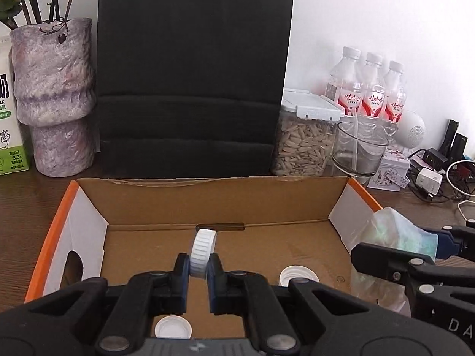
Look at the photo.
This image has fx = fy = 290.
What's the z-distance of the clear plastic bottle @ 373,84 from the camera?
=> 0.430 meters
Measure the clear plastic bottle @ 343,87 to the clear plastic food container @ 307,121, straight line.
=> 0.120 meters
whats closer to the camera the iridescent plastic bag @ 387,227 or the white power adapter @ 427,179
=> The iridescent plastic bag
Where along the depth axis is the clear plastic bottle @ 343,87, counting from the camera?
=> 0.423 meters
